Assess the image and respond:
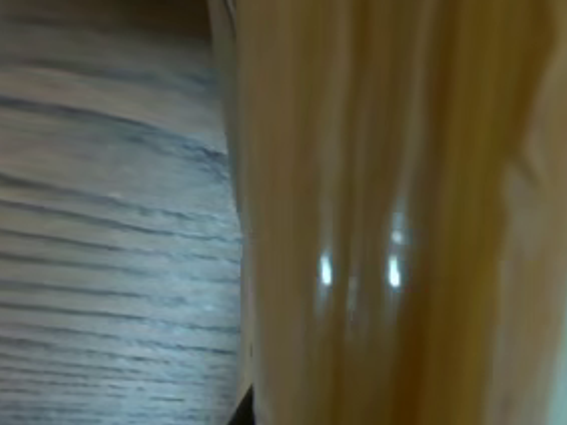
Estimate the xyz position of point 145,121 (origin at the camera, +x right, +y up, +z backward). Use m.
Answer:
(-0.022, 0.015, -0.107)

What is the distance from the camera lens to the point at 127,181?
113 millimetres

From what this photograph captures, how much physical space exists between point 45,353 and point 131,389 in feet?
0.059

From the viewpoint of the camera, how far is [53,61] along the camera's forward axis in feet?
0.335

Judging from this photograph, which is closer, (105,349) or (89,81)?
(89,81)

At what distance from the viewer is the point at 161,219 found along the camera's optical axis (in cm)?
11.7

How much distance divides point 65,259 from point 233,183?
0.034 meters

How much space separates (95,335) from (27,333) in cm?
1.2

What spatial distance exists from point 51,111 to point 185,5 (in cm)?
2.8

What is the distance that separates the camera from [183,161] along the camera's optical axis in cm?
11.1

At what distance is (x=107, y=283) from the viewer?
12.4 centimetres

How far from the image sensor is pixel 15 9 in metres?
0.098

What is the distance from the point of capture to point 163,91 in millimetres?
104

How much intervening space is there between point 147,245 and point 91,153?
0.020 metres

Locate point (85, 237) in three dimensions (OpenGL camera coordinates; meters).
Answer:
(-0.034, -0.004, -0.119)

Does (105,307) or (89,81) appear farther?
(105,307)

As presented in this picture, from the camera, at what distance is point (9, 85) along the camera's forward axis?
104mm

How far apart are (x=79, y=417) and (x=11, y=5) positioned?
0.085 meters

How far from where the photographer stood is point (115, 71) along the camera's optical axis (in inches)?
4.05

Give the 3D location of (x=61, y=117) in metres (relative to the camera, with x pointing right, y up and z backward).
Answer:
(-0.035, 0.015, -0.107)
